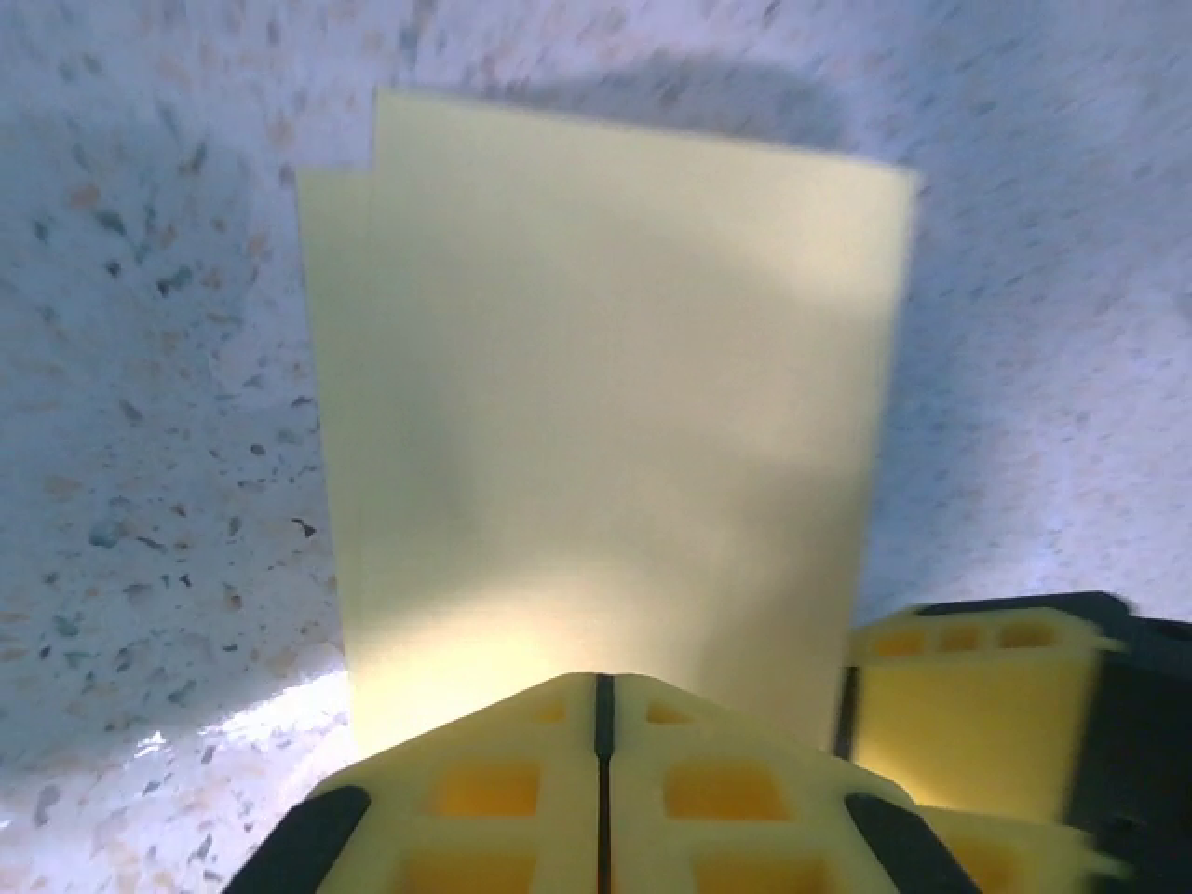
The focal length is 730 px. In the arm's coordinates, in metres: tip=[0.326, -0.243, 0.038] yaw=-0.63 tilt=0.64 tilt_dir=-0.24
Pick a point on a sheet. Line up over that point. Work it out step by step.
Sheet: pixel (596, 410)
Spot straight below the gripper: (507, 626)
Gap right in the picture ≈ 0.017 m
Gap up in the picture ≈ 0.033 m
Picture right, in the arm's axes = (cos(yaw), sin(yaw)) = (cos(-0.63), sin(-0.63)) = (0.808, -0.589)
Picture up, in the arm's axes = (-sin(yaw), cos(yaw)) = (0.589, 0.808)
Move = gap right × picture right + gap up × picture up = 0.017 × (0.808, -0.589) + 0.033 × (0.589, 0.808) = (0.033, 0.017) m
Target = tip + move = (0.326, -0.243) + (0.033, 0.017) = (0.359, -0.226) m
Distance to move = √(0.033² + 0.017²) = 0.037 m
Lined up already (within 0.02 m)? 0.037 ≥ 0.02, so no
